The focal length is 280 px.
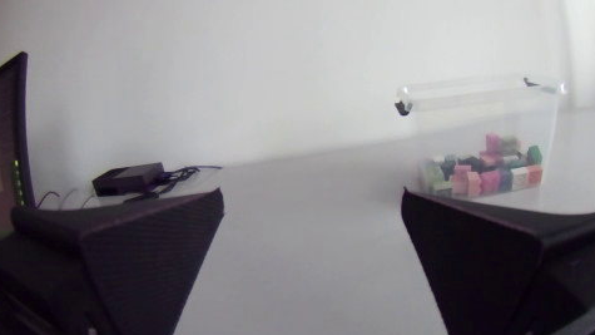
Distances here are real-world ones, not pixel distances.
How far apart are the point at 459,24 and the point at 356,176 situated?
1.802 ft

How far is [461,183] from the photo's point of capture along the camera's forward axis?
39.6 cm

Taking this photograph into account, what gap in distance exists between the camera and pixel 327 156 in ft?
2.539

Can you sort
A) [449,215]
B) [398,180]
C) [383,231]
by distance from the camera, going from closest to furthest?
[449,215], [383,231], [398,180]

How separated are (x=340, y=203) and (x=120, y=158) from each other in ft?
2.646

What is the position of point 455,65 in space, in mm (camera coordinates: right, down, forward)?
(465, -285, 702)

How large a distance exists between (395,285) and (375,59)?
0.612 metres

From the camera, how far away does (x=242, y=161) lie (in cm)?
84.8

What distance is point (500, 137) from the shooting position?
0.344m

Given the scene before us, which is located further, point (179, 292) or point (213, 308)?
point (213, 308)

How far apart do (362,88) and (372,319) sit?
2.055 feet

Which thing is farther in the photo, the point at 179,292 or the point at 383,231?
the point at 383,231

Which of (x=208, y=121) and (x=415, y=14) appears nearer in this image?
(x=415, y=14)

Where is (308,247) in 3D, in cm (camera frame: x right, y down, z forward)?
(1.6, 11.8, 40.6)

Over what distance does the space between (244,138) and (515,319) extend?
0.816 meters

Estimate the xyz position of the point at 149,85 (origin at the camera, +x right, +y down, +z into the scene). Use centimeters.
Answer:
(-47.1, -24.0, 78.4)

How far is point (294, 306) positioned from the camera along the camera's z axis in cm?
30.2

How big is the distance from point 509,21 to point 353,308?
92.3 cm

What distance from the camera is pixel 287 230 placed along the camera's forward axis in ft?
1.517

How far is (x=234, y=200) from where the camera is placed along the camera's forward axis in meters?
0.617

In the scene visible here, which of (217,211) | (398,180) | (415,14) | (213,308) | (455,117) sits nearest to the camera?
(217,211)

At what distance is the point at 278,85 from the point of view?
0.762 metres

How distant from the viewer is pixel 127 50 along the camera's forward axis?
2.451ft
